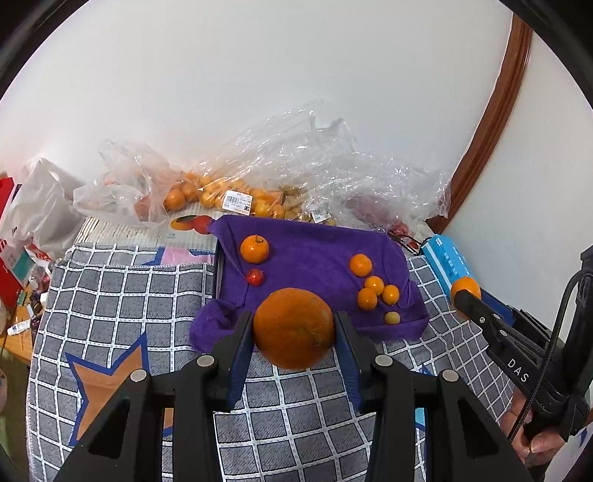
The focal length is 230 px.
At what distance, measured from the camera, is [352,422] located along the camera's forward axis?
20.9 centimetres

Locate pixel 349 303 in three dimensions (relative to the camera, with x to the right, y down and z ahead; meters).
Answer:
(0.082, 0.096, 0.344)

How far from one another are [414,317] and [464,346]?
0.152 meters

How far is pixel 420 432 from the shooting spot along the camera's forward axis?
0.651ft

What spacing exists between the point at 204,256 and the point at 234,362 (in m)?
0.288

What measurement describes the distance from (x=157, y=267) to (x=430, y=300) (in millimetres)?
491

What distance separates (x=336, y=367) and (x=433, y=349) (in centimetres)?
18.4

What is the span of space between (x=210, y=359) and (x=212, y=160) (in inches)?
15.81

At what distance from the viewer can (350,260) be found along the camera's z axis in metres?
0.390

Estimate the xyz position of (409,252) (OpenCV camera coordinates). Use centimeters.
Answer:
(26.0, 2.4, 48.7)

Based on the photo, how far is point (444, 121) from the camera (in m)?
0.468

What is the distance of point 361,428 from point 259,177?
434 millimetres

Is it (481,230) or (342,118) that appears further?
(481,230)

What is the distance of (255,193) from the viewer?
16.66 inches

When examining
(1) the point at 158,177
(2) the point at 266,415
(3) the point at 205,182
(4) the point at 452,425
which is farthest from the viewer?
(3) the point at 205,182

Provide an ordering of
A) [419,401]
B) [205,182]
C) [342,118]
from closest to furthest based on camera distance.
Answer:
[419,401], [205,182], [342,118]

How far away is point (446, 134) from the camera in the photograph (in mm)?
497

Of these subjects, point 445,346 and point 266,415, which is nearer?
point 266,415

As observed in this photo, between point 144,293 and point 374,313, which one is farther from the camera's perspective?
point 374,313

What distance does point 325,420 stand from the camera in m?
0.207

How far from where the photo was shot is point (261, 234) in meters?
0.383

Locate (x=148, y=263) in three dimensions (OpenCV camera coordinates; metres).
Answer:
(-0.221, 0.030, 0.294)

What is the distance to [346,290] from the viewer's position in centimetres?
36.1
